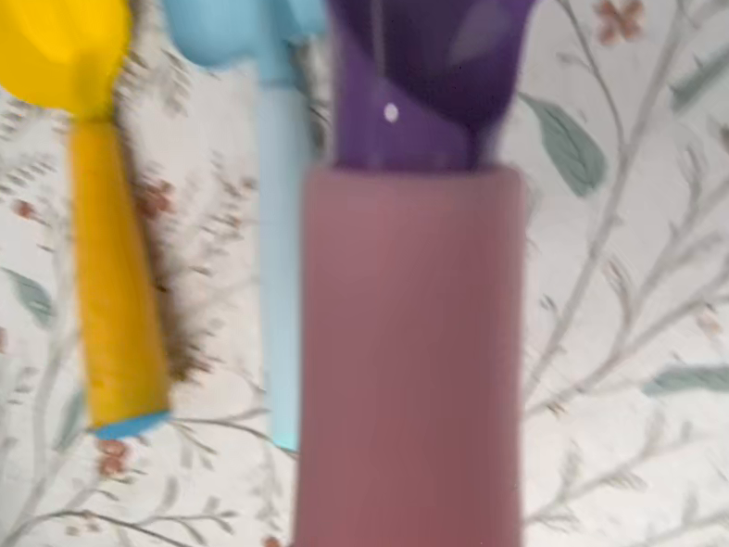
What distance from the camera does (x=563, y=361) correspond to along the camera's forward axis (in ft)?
0.596

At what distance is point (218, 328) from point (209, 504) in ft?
0.190

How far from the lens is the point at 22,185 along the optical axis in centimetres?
26.0

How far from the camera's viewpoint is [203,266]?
0.749 feet

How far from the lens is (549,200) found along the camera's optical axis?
180 millimetres

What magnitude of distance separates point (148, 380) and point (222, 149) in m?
0.077

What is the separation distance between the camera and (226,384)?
0.742 feet

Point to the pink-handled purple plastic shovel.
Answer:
(415,332)

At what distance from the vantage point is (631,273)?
173 millimetres

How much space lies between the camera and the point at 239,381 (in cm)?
22.4

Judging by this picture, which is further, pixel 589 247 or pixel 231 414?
pixel 231 414

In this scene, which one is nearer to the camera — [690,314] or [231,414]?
[690,314]

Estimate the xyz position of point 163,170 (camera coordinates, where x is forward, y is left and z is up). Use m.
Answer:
(0.233, 0.073, 0.036)

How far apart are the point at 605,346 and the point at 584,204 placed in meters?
0.039

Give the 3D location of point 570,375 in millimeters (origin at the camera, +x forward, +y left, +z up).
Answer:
(181, -61, -27)

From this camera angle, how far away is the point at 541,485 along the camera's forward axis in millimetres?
186

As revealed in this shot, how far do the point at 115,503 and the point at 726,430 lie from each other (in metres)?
0.211
